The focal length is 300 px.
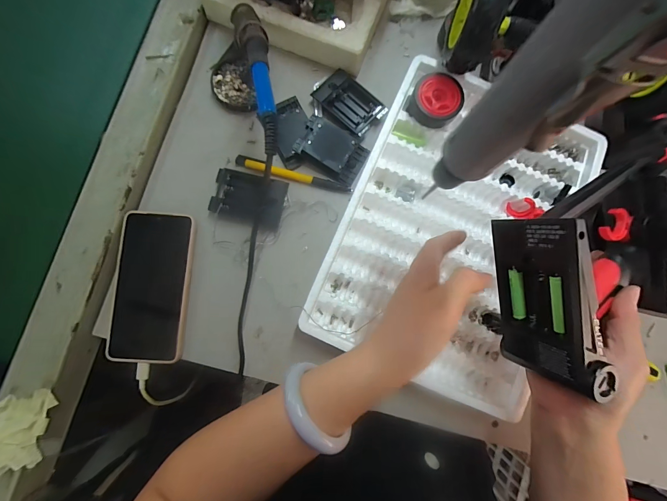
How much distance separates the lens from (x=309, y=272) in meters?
0.362

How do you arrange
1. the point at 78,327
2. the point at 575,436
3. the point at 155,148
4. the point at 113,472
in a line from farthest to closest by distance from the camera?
the point at 113,472 > the point at 155,148 > the point at 78,327 > the point at 575,436

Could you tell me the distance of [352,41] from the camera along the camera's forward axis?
1.161 feet

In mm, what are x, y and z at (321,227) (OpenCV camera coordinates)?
(-15, -28, 367)

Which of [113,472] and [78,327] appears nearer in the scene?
[78,327]

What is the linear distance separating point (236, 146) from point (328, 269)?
190 millimetres

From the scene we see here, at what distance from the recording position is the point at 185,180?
0.347 meters

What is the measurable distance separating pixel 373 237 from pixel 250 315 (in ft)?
0.551

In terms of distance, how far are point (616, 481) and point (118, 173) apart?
53.5 cm

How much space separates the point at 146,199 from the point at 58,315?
0.151 meters

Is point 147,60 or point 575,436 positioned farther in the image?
point 147,60

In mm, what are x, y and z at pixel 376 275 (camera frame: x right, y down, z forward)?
(50, 29, 354)

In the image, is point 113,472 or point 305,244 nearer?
point 305,244

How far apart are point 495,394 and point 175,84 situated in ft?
1.690

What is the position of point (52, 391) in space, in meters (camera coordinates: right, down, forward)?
(-0.287, 0.144, 0.310)

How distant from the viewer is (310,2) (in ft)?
1.250

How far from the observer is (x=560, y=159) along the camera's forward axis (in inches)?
14.31

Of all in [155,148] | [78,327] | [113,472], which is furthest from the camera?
[113,472]

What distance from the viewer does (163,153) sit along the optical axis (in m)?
0.361

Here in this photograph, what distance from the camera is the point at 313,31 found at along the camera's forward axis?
352 mm

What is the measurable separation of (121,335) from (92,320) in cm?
3.5

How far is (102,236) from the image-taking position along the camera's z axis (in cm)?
32.8

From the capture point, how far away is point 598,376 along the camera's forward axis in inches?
8.43
